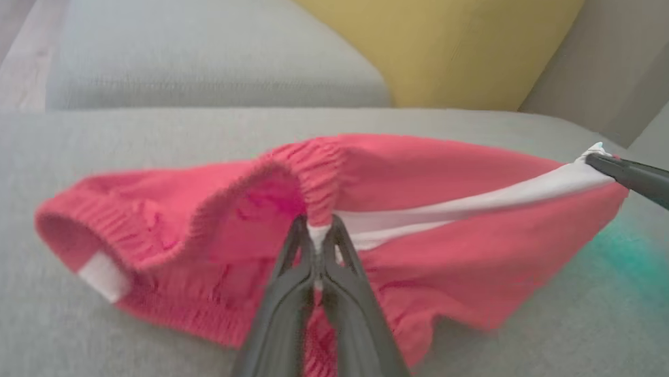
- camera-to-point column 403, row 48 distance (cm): 67.4
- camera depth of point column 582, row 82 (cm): 69.9
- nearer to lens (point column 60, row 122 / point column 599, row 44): point column 60, row 122
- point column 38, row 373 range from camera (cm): 12.3
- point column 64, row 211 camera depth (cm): 12.1
